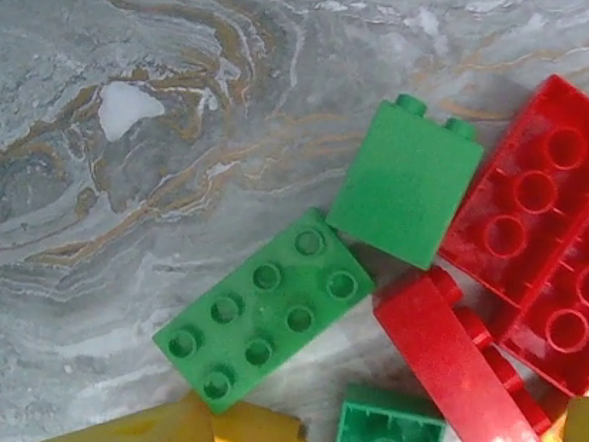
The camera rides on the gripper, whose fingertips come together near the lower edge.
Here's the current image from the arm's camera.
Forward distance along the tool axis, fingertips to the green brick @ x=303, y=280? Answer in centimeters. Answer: 7.5 centimeters or so.
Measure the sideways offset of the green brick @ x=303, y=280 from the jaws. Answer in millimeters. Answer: 25 millimeters to the left.
